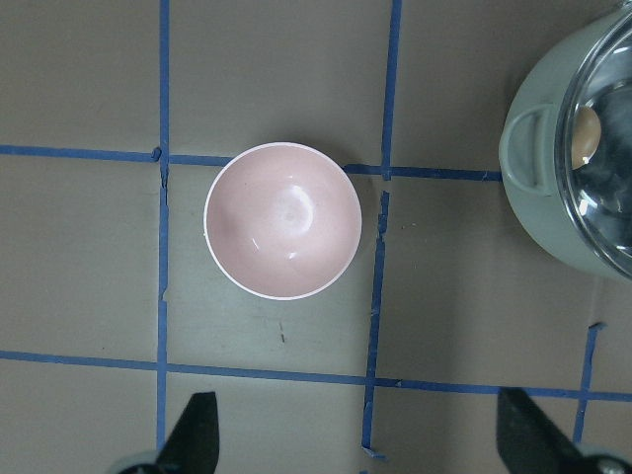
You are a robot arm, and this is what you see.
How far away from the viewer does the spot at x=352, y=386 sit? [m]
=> 0.519 m
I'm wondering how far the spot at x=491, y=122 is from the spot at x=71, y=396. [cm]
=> 56.1 cm
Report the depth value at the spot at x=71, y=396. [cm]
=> 53.5 cm
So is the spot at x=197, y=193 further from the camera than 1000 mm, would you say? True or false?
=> false
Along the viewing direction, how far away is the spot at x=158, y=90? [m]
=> 0.482 m
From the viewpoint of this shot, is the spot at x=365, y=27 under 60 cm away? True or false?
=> true
